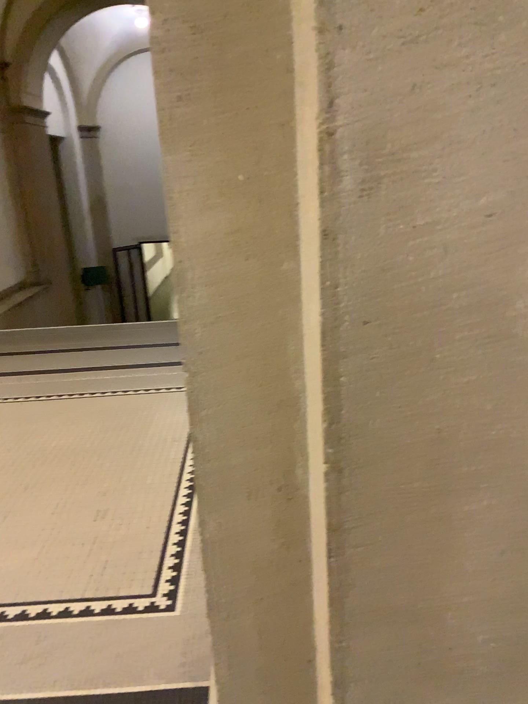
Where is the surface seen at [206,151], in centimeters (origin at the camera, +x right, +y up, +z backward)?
(-8, 26, -78)

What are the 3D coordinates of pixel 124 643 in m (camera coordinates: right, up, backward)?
(-0.48, -1.03, -2.01)

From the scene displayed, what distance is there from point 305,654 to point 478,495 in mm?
493

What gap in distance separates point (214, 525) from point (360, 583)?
0.27 metres

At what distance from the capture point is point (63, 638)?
2051 mm

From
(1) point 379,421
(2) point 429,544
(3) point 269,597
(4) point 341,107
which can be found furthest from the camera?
(3) point 269,597

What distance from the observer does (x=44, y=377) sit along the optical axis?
4.80 m

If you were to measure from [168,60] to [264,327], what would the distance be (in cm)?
38

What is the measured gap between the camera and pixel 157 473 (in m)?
3.16

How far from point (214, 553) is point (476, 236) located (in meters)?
0.65

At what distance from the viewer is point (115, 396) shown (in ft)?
14.1

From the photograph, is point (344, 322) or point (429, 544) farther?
point (429, 544)

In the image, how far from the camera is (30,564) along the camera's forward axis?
2463 millimetres

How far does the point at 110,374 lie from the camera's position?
4754 millimetres

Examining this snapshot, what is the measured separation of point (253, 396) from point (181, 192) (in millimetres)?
315

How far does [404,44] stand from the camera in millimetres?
589

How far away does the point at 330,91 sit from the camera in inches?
24.1

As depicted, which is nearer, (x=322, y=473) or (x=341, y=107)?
(x=341, y=107)

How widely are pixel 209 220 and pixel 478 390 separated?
0.42m

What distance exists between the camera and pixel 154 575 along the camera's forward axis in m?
2.30

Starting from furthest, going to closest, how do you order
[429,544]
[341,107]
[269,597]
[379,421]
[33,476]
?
[33,476]
[269,597]
[429,544]
[379,421]
[341,107]

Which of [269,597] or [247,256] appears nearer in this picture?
[247,256]

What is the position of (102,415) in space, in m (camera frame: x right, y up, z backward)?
(-1.10, -0.49, -3.99)
